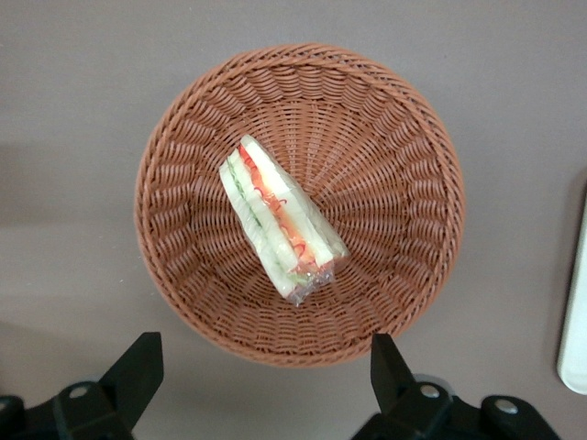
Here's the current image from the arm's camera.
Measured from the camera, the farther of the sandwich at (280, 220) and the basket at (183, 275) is the basket.
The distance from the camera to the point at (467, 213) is 36.9 centimeters.
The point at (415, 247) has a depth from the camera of 34.7 centimeters.
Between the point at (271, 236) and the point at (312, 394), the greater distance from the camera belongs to the point at (312, 394).
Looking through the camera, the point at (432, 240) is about 32.8 centimeters away.
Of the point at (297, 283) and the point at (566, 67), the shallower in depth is the point at (297, 283).
